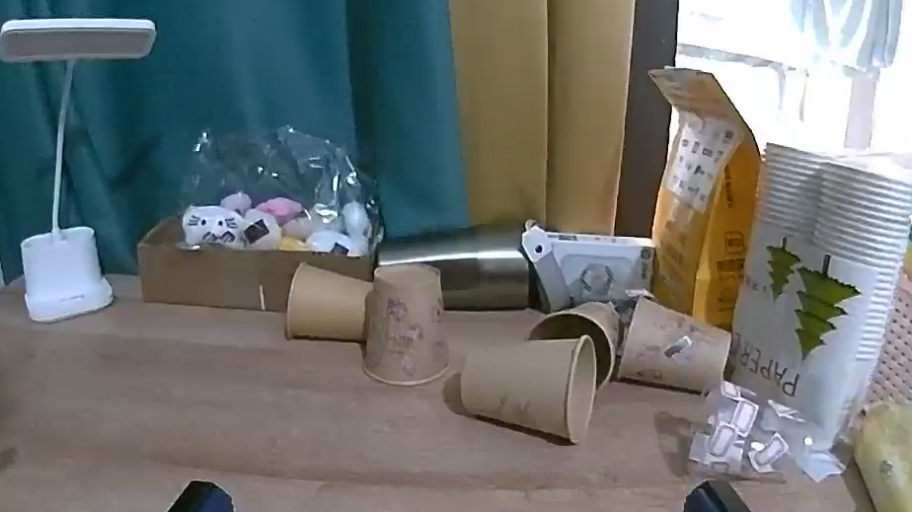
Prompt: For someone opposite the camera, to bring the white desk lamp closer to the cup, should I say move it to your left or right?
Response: left

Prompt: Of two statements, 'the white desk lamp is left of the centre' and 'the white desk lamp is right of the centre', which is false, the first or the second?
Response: the second

